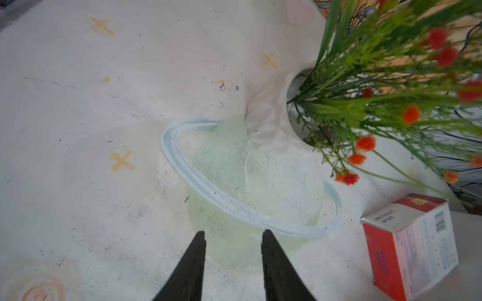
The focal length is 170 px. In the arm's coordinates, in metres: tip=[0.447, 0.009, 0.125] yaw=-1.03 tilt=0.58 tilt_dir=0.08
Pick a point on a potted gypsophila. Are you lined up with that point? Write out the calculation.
Potted gypsophila: pixel (390, 109)
Going straight down, the gripper lands at: (210, 194)
Offset right in the picture ≈ 0.086 m
Offset up in the picture ≈ 0.070 m
Picture right, in the arm's axes = (cos(yaw), sin(yaw)) = (cos(-1.03), sin(-1.03)) = (0.515, -0.857)
Picture up, in the arm's axes = (-sin(yaw), cos(yaw)) = (0.857, 0.515)
Move = offset right × picture right + offset up × picture up = 0.086 × (0.515, -0.857) + 0.070 × (0.857, 0.515) = (0.104, -0.038) m
Goal = tip + move = (0.447, 0.009) + (0.104, -0.038) = (0.551, -0.029) m
Distance to move = √(0.104² + (-0.038)²) = 0.111 m
Lined up (within 0.02 m)? 0.111 ≥ 0.02, so no
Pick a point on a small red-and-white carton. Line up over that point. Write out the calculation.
Small red-and-white carton: pixel (409, 231)
Going straight down, the gripper lands at: (210, 194)
Offset right in the picture ≈ 0.278 m
Offset up in the picture ≈ -0.060 m
Picture right, in the arm's axes = (cos(yaw), sin(yaw)) = (cos(-1.03), sin(-1.03)) = (0.515, -0.857)
Picture up, in the arm's axes = (-sin(yaw), cos(yaw)) = (0.857, 0.515)
Move = offset right × picture right + offset up × picture up = 0.278 × (0.515, -0.857) + (-0.060) × (0.857, 0.515) = (0.092, -0.269) m
Goal = tip + move = (0.447, 0.009) + (0.092, -0.269) = (0.539, -0.260) m
Distance to move = √(0.092² + (-0.269)²) = 0.284 m
Lined up before the move (within 0.02 m)? 0.284 ≥ 0.02, so no
